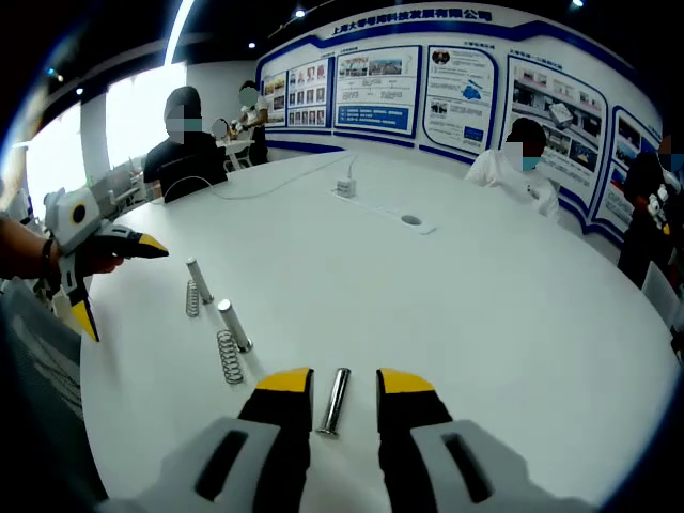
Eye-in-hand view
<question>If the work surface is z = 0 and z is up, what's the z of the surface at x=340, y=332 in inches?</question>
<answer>about 0.0 in</answer>
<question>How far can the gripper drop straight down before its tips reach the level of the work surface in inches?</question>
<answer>about 2.0 in</answer>
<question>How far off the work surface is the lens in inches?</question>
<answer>about 6.9 in</answer>
